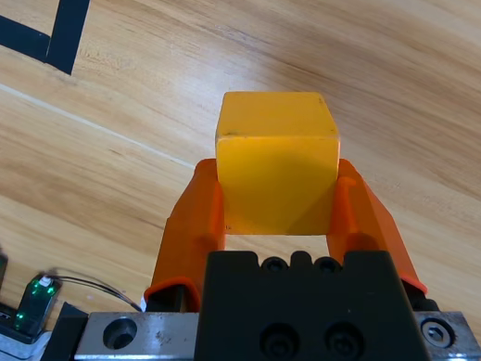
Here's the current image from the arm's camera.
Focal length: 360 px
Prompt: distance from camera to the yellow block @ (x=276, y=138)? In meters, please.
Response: 0.118 meters

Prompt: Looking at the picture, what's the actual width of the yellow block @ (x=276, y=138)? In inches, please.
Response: 1.6 inches

